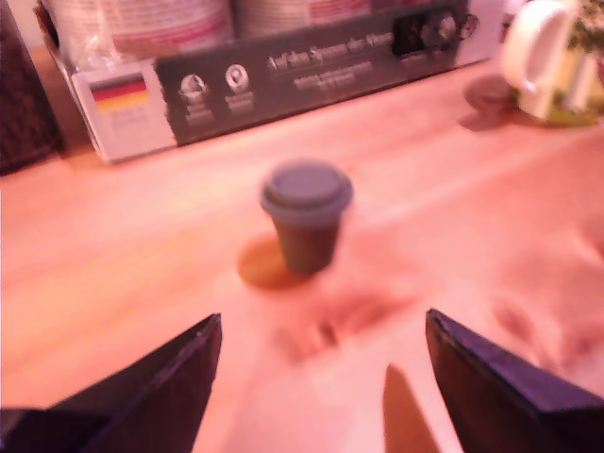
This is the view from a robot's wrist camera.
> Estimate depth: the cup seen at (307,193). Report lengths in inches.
The camera is 5.9 inches from the cup seen at (307,193).
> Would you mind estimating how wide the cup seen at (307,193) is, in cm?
3.0 centimetres or so.
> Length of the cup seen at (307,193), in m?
About 0.042 metres, I think.
